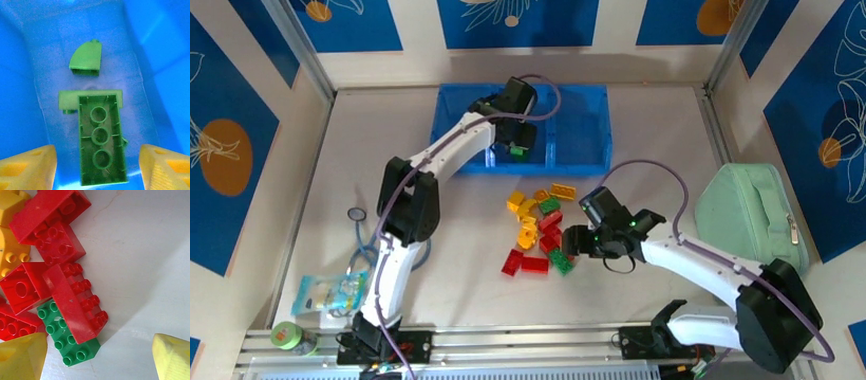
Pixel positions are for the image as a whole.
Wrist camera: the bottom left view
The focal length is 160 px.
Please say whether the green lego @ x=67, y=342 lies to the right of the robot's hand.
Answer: no
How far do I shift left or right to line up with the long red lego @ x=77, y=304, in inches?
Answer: 0.7 in to the left
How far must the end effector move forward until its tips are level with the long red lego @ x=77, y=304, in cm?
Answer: roughly 3.0 cm
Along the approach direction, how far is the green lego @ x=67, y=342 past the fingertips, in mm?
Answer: roughly 34 mm
